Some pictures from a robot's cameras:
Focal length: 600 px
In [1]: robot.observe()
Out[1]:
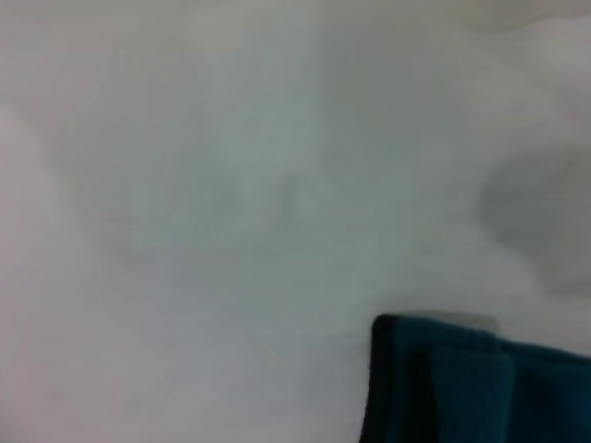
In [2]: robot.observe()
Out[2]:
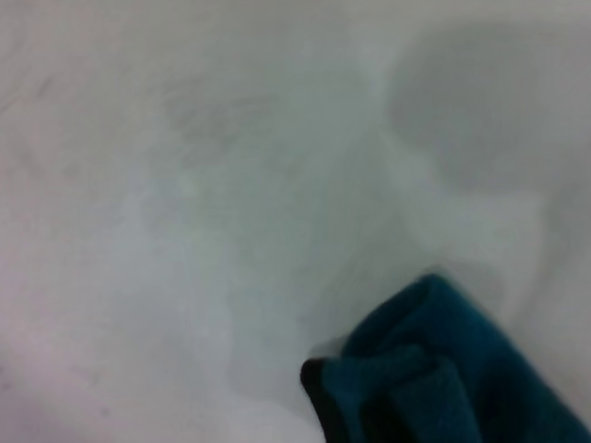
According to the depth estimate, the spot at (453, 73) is 7.3 inches from the camera.
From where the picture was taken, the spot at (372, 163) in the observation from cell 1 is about 7.7 inches away.
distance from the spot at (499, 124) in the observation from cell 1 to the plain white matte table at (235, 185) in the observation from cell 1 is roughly 3.5 inches
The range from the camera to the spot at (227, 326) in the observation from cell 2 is 7.0 inches.
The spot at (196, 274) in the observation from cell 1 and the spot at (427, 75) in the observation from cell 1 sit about 3.9 inches from each other.
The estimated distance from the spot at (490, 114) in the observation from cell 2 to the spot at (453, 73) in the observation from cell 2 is 0.7 inches.
